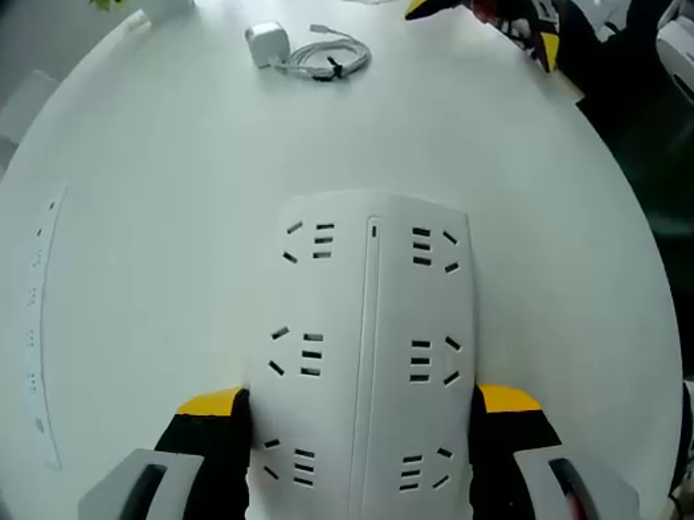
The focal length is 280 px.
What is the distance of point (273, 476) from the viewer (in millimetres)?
75

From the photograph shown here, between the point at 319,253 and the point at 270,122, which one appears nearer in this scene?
the point at 319,253

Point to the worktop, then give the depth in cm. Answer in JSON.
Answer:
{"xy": [154, 260], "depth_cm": 14.3}

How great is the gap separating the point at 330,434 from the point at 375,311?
0.04m

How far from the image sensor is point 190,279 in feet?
0.45

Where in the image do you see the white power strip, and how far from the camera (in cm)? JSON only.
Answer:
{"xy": [366, 326], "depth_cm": 9.2}

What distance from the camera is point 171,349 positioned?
124mm

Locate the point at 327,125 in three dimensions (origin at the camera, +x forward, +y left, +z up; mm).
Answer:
(173, 13, 91)

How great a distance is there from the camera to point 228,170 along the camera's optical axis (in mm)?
163

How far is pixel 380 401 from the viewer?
82 millimetres

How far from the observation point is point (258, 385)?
9.1 centimetres

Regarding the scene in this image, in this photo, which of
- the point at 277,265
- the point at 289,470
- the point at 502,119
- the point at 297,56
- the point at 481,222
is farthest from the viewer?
the point at 297,56

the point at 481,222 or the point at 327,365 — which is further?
the point at 481,222

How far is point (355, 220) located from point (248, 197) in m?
0.08

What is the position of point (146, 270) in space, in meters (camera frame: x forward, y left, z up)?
(0.141, 0.124, -0.006)

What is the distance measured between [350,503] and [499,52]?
40.2 cm

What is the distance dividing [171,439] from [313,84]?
23.9cm

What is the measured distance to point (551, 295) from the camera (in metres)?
0.13

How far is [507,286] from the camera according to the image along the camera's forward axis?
13.1 cm
